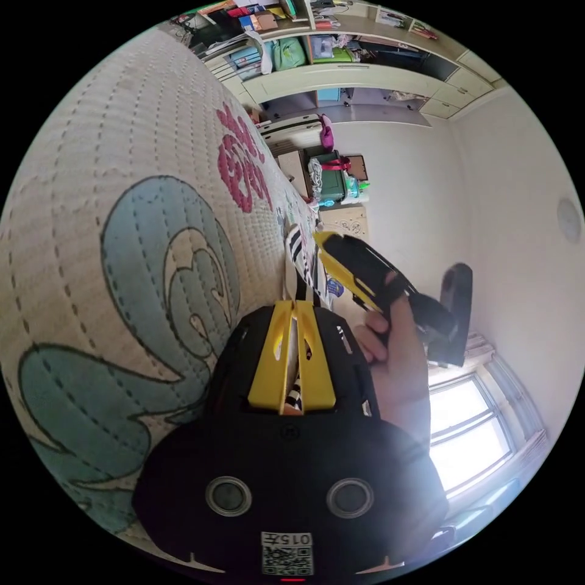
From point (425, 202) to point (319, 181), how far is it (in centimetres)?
194.5

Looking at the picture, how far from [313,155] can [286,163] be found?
1.944 ft

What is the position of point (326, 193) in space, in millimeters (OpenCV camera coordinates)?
(412, -1437, 2052)

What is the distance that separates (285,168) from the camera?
1.690 m

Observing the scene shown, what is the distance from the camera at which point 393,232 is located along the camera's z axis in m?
2.517

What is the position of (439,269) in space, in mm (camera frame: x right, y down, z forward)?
(2775, -571, 2586)

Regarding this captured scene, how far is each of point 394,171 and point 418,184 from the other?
1.604 feet

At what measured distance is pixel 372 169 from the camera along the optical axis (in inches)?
82.97

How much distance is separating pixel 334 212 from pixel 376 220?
2.371 feet

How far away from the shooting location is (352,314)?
3.281 metres

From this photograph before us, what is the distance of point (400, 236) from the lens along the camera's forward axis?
2.523 meters

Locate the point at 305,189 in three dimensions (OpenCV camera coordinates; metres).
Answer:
(0.113, -1.304, 1.788)

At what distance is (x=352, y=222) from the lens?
99.74 inches

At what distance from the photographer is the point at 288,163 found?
1.665m

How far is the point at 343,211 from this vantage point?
8.060 feet

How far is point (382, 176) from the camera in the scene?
6.976ft
